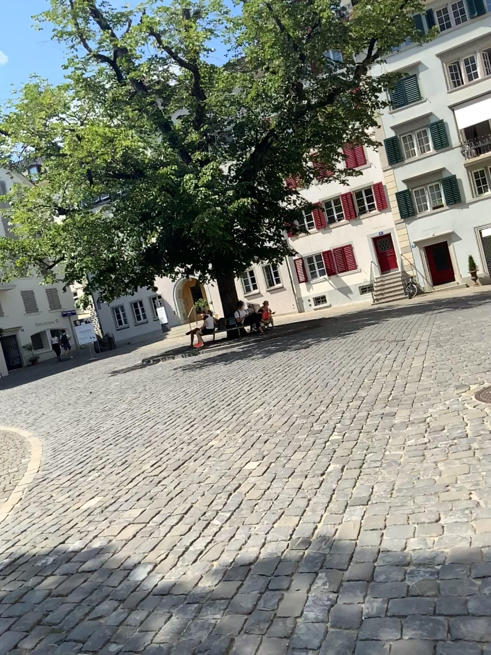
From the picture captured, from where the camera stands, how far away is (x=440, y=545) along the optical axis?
2656 mm

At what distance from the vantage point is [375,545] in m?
2.79

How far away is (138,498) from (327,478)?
4.97 feet

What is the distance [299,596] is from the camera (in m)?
2.50

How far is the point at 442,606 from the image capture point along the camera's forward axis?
2195 millimetres

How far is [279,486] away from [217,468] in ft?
2.86

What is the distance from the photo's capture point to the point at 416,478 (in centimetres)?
349

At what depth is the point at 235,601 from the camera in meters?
2.59

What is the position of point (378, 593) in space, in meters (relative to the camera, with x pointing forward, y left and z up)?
(2.37, -0.57, -1.16)

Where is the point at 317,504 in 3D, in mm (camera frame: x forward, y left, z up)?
(3443, -445, -1122)

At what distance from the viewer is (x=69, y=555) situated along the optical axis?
136 inches

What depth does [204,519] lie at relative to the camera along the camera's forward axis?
3.61 meters

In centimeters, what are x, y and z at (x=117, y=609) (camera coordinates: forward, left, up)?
(276, 65, -143)

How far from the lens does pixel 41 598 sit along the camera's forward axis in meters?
3.01
